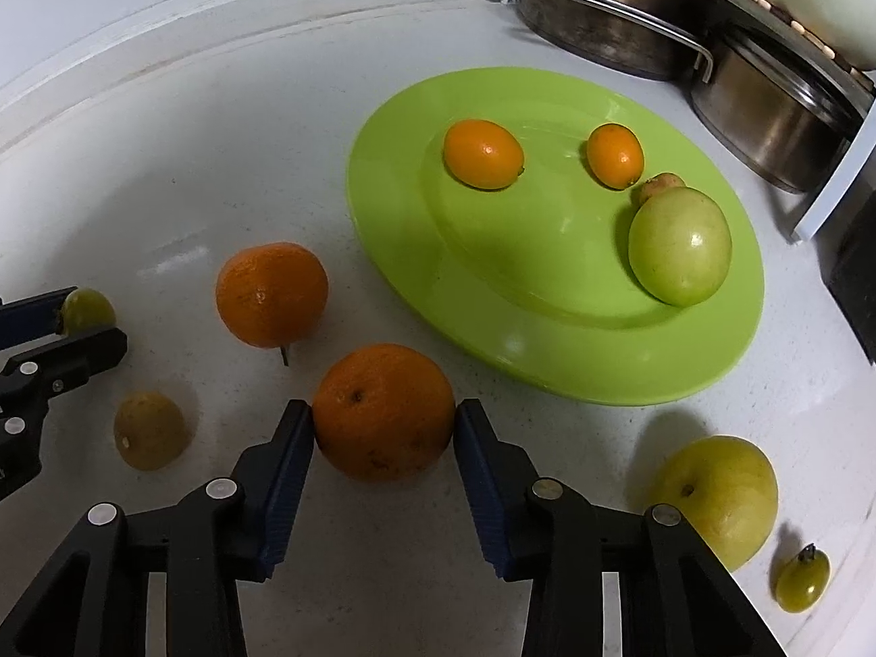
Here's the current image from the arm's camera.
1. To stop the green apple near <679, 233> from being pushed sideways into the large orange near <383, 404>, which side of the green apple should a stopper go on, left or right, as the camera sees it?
left
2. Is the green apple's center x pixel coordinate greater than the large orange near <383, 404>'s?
yes
